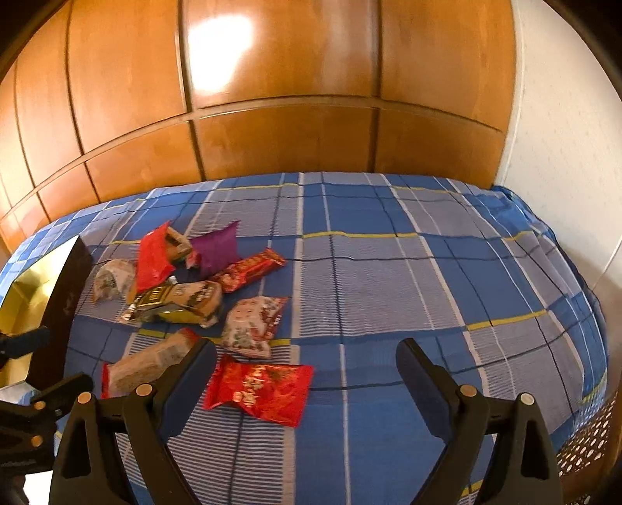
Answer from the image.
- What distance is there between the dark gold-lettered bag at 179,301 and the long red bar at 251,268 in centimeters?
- They're about 8.5 cm apart.
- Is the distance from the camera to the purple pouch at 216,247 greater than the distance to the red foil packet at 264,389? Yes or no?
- Yes.
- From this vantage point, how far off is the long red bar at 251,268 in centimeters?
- Looks like 24.9 cm.
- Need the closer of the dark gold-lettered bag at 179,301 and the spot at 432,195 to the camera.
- Looks like the dark gold-lettered bag at 179,301.
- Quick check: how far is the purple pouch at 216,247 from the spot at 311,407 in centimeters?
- Roughly 17.5 cm in a straight line.
